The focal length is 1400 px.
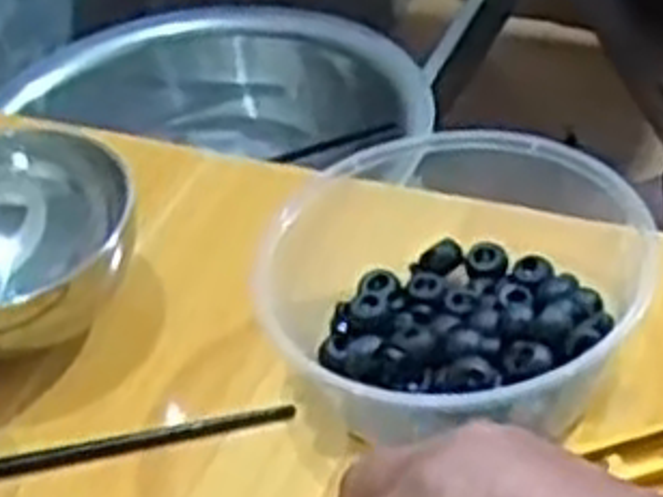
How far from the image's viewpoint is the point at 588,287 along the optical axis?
539 millimetres

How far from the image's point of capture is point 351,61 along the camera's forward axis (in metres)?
0.915

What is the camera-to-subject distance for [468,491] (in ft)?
1.276

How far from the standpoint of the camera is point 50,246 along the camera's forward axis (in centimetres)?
57.1

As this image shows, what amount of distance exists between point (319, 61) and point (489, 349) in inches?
18.02

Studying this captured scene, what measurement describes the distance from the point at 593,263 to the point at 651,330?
42 mm

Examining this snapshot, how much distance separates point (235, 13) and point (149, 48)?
0.068 meters

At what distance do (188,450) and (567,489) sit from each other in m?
0.172

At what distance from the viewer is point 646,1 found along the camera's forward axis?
4.957 ft

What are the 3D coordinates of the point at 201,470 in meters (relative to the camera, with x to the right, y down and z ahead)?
(-0.047, 0.080, 0.511)

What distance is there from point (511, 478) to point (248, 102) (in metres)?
0.553

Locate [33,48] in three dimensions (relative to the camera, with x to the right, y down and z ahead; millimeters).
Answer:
(-206, -139, 998)

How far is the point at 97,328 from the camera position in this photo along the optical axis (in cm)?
56.4

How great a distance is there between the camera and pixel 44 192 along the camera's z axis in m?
0.578

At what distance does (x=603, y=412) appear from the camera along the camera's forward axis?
20.04 inches

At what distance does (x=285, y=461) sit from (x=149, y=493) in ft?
0.162

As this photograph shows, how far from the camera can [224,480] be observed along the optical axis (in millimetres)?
505

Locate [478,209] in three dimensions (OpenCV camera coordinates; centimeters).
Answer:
(6.3, -1.6, 59.4)
